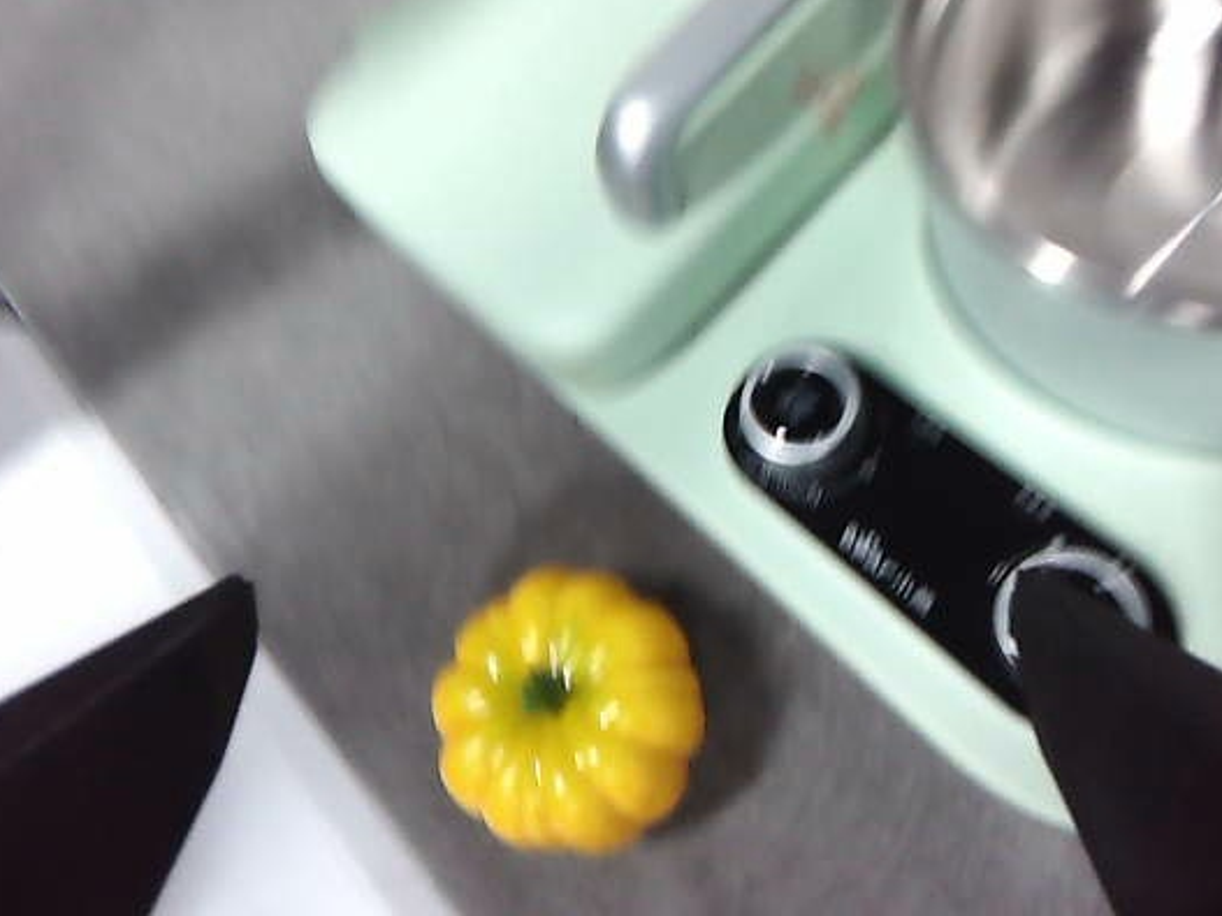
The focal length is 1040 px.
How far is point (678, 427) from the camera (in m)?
0.32
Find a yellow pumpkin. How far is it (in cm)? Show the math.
Location: (571, 720)
Edge pixels: (433, 698), (704, 720)
Size in pixels = √((704 − 433)² + (720 − 698)²) = 272 px
Real size ≈ 8.0 cm
Distance = focal length × real size / size in pixels = 1040 × 8.0 / 272 = 30.6 cm
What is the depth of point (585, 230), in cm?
31.5
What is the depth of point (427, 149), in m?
0.35
